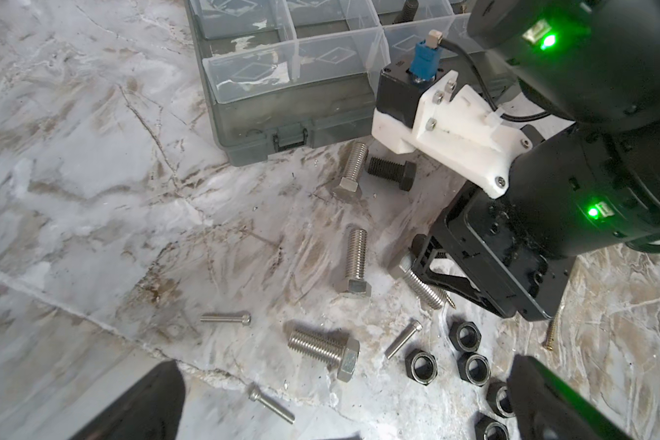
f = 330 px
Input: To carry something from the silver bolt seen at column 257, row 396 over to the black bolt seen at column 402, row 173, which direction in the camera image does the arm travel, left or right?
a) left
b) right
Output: b)
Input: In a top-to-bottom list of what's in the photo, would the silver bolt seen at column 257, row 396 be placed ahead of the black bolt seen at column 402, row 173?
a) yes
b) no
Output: b)
